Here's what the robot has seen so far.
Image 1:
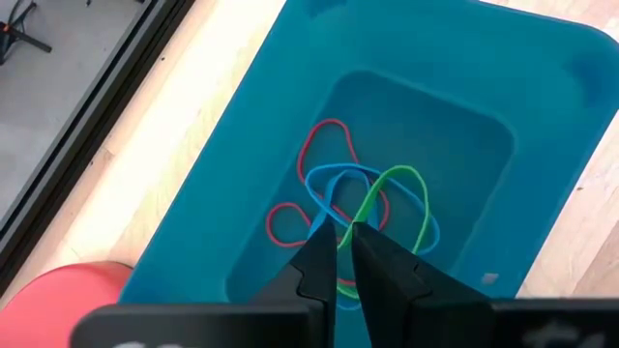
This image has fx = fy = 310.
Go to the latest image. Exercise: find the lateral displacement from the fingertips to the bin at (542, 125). 9.3 centimeters right.
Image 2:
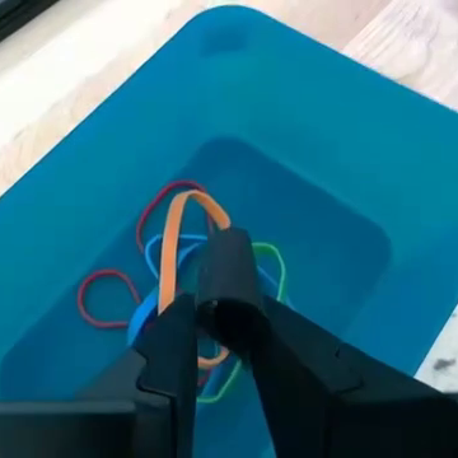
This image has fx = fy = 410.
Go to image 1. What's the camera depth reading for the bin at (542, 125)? 13.9 centimeters.
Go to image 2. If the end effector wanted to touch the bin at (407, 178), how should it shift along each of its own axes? 8.0 centimeters right, then 2.0 centimeters up, then 6.4 centimeters forward.
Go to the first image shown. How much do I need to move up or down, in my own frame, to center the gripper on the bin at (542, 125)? 2.9 centimeters up.
